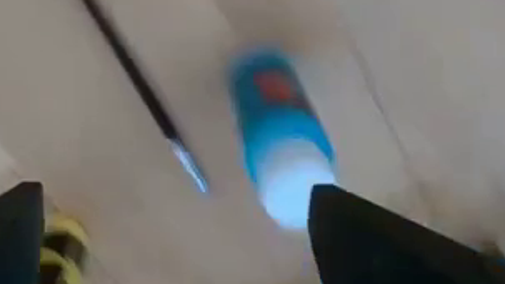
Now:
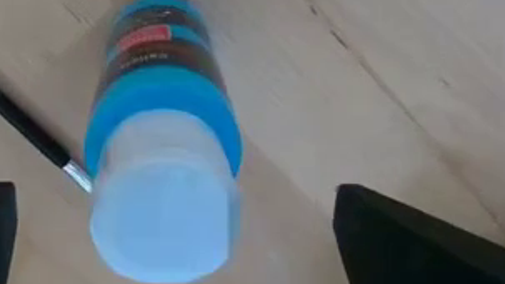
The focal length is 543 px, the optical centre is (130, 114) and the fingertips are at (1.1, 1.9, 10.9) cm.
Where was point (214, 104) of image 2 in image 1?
[321, 137]
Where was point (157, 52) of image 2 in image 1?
[289, 99]
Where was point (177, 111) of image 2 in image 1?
[305, 139]
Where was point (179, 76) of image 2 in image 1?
[305, 118]
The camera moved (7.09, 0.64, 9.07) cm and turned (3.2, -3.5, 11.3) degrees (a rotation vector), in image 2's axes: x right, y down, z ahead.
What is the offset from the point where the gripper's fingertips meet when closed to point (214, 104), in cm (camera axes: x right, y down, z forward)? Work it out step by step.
Same point in image 1: (321, 137)
Lens distortion: small
With the camera's turn undone = (321, 137) rotated by (-3.2, 3.5, -11.3) degrees = (363, 126)
Shift in x = 363 - 214 = 149 px
Pixels from centre = 363 - 130 = 233 px
Depth = (focal length * move right - pixels from centre * move ahead) / shift = (543 * 7.09 - 233 * 9.07) / 149 = (3849.87 - 2113.31) / 149 = 1736.56 / 149 = 11.7 cm
Right of the camera = (x - centre x) * depth / focal length = (214 - 130) * 11.7 / 543 = 1.8 cm
Down from the camera = (y - centre y) * depth / focal length = (104 - 114) * 11.7 / 543 = -0.2 cm
Offset = (right, down, depth) - fingertips = (1.8, -0.2, 11.7) - (1.1, 1.9, 10.9) = (0.7, -2.1, 0.8) cm
If I closed now, would that point be between the fingertips? maybe
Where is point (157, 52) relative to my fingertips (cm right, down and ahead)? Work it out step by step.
Same point in image 1: (289, 99)
Lens distortion: small
With the camera's turn undone = (289, 99) rotated by (-3.2, 3.5, -11.3) degrees = (322, 94)
Shift in x = 322 - 157 = 165 px
Pixels from centre = 322 - 130 = 192 px
Depth = (focal length * move right - pixels from centre * move ahead) / shift = (543 * 7.09 - 192 * 9.07) / 165 = (3849.87 - 1741.44) / 165 = 2108.43 / 165 = 12.8 cm
Right of the camera = (x - centre x) * depth / focal length = (157 - 130) * 12.8 / 543 = 0.6 cm
Down from the camera = (y - centre y) * depth / focal length = (52 - 114) * 12.8 / 543 = -1.5 cm
Offset = (right, down, depth) - fingertips = (0.6, -1.5, 12.8) - (1.1, 1.9, 10.9) = (-0.5, -3.4, 1.9) cm
If I closed now, would that point be between the fingertips? no
